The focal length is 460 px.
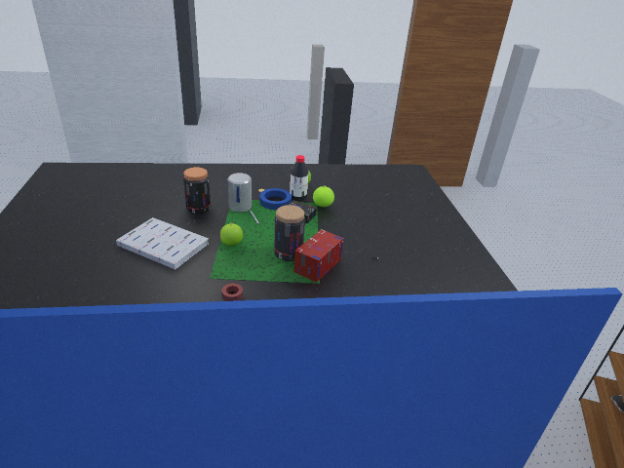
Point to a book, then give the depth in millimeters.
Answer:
(163, 243), 1296 millimeters

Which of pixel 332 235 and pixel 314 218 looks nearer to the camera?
pixel 332 235

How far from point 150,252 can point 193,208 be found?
0.807 ft

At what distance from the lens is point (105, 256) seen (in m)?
1.257

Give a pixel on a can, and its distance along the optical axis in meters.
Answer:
(240, 192), 1.448 meters

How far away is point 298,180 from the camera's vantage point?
154.5 cm

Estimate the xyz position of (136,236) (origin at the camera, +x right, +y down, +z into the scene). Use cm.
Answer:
(-50.2, 0.7, 131.6)

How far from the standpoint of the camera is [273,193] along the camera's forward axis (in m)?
1.590

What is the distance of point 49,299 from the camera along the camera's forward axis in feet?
3.625

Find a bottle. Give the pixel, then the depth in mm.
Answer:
(298, 179), 1543 mm

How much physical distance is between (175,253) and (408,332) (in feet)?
2.250

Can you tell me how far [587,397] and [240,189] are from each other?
1.652m

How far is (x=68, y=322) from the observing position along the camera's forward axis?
779 mm

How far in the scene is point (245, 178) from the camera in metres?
1.455

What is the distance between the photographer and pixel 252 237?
4.525ft

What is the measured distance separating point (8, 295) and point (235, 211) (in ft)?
2.149

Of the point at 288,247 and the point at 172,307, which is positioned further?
the point at 288,247

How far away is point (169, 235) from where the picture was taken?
1.330 metres

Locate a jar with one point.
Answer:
(289,231)

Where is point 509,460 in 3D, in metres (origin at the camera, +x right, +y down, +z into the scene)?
(0.528, 0.606, 1.228)
